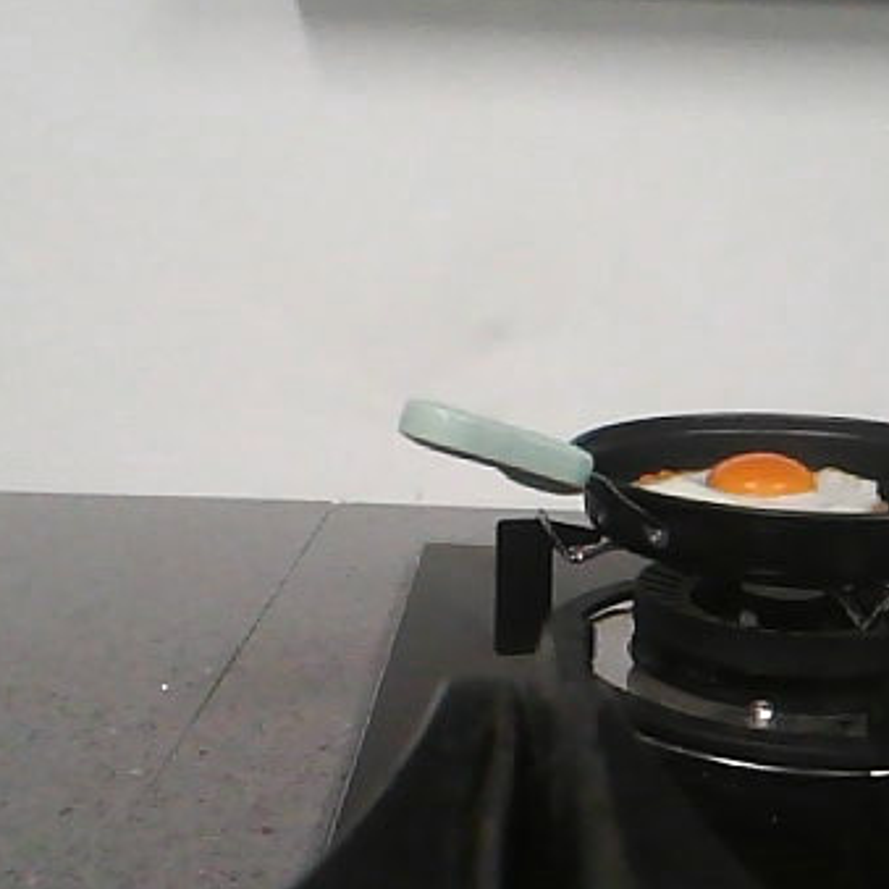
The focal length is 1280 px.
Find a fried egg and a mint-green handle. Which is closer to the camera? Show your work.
Fried egg: pixel (753, 481), depth ~ 48.0 cm
Mint-green handle: pixel (538, 457), depth ~ 38.4 cm
Depths: 38.4 < 48.0
Closer to the camera: mint-green handle
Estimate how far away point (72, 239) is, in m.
0.723
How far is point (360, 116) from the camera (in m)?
0.708
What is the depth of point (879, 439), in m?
0.527
